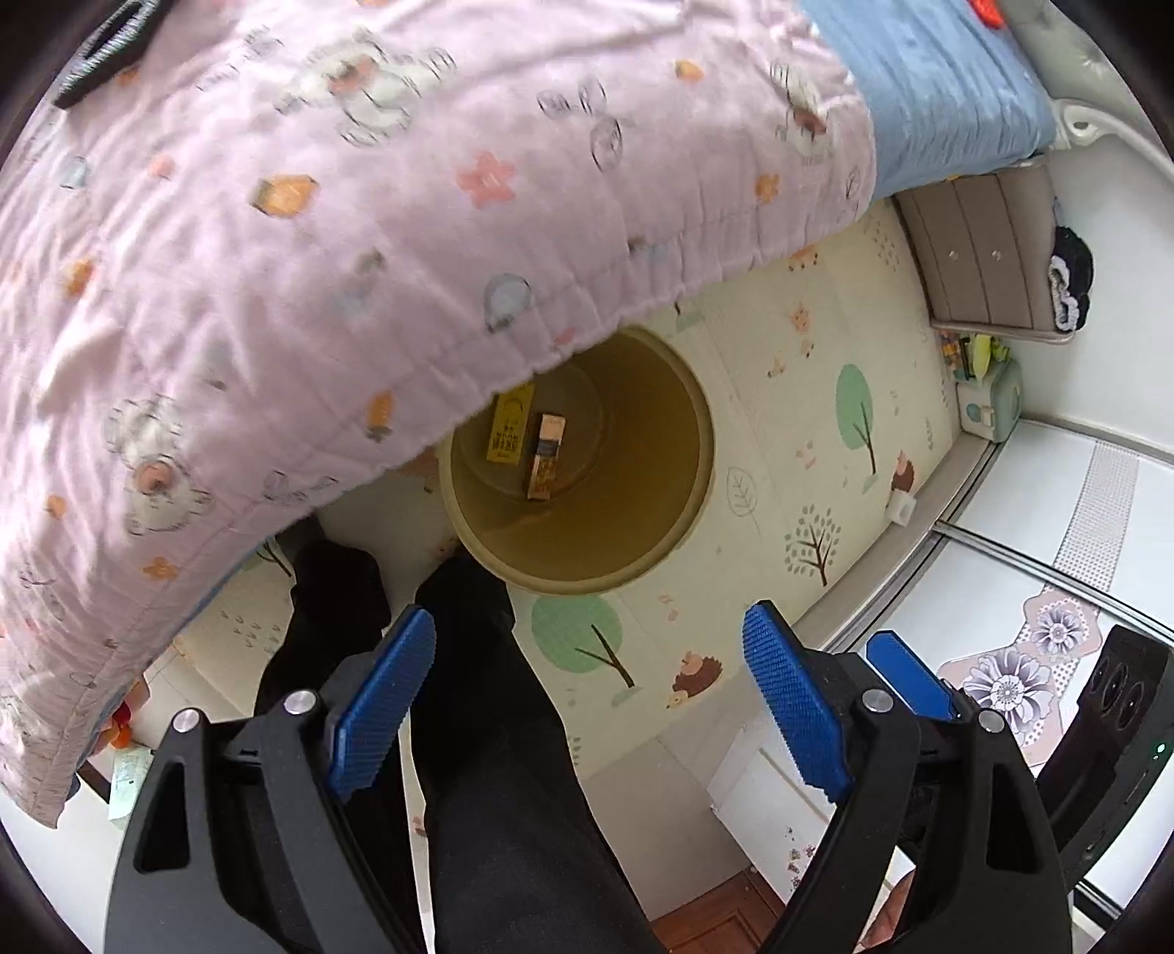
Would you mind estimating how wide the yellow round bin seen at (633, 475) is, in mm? roughly 284 millimetres
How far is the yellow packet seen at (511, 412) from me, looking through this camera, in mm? roughly 626 millimetres
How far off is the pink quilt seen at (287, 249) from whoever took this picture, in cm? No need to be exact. roughly 10 centimetres
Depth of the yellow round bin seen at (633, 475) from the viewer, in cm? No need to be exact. roughly 61 centimetres
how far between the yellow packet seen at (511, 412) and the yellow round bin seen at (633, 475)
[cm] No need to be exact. roughly 19 centimetres
